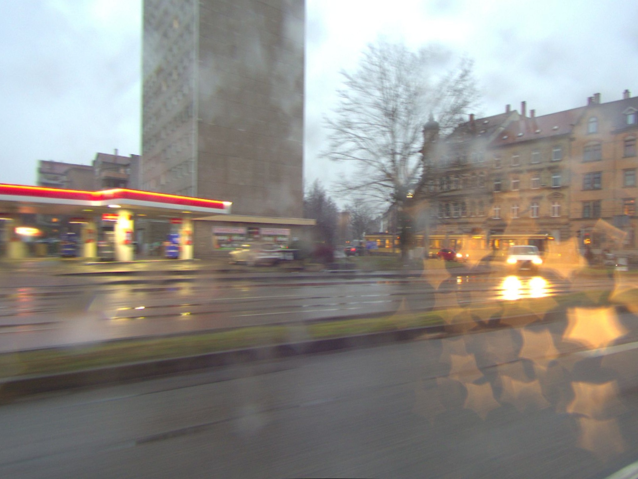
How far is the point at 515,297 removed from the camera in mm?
9337

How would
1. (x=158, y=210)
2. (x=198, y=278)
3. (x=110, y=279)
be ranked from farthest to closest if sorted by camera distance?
(x=158, y=210) → (x=198, y=278) → (x=110, y=279)

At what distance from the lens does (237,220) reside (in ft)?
137

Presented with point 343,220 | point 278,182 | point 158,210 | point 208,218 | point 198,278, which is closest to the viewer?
point 198,278

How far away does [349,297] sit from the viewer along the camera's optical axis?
1069 centimetres

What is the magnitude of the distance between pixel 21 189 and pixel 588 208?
5658 cm

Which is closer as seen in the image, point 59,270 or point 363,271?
point 59,270

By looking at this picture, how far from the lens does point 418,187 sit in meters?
30.3

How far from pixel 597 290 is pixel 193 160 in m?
36.1

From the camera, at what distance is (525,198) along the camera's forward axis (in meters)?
53.8

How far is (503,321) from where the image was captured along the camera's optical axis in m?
7.09

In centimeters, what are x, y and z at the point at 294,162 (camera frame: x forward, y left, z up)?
(4573, 282, 859)

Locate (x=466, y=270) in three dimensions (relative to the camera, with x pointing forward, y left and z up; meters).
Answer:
(25.63, -9.74, -1.95)

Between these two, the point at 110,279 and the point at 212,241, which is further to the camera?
the point at 212,241

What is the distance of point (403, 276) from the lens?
91.1ft

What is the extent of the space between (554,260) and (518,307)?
31728 mm

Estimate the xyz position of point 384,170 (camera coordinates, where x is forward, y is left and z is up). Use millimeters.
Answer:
(29239, -4878, 4978)

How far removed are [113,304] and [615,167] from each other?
181ft

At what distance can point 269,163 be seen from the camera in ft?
144

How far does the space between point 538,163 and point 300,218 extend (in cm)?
3370

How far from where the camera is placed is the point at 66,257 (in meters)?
31.2

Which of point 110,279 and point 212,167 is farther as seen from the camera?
point 212,167

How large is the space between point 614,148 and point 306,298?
5152 centimetres
